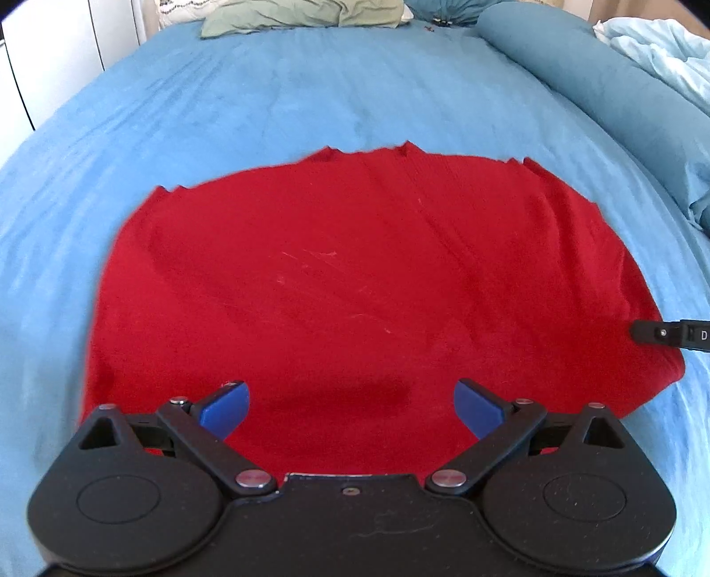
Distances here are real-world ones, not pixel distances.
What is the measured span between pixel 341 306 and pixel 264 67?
0.520 metres

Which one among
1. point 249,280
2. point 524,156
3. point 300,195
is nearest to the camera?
point 249,280

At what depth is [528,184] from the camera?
0.282 meters

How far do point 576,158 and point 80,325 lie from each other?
0.575 m

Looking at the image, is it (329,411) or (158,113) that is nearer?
(329,411)

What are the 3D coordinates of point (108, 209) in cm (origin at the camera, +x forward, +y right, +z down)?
(24.4, -23.6, -9.5)

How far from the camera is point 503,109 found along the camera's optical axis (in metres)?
0.401

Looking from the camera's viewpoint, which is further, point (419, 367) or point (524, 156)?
point (524, 156)

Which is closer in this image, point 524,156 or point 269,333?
point 269,333

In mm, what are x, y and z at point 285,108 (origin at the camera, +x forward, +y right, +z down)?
(349, -84, -245)

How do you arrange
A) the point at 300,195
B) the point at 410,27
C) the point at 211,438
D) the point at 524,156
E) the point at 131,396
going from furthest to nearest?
1. the point at 410,27
2. the point at 524,156
3. the point at 300,195
4. the point at 131,396
5. the point at 211,438

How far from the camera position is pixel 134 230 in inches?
8.79

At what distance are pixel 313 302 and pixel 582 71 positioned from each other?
720 millimetres

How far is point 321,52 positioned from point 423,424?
67.7 centimetres

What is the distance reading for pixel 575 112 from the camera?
1.444ft

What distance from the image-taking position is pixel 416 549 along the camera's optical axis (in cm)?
4.2

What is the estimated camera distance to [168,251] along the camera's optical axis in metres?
0.212

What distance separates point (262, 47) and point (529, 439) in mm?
815

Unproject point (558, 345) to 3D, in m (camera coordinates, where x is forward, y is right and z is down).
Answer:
(0.189, 0.138, 0.026)

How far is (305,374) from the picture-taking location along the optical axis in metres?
0.172

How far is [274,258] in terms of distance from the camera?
21.1cm

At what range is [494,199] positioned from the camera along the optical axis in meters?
0.262

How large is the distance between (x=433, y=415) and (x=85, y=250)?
0.301 m
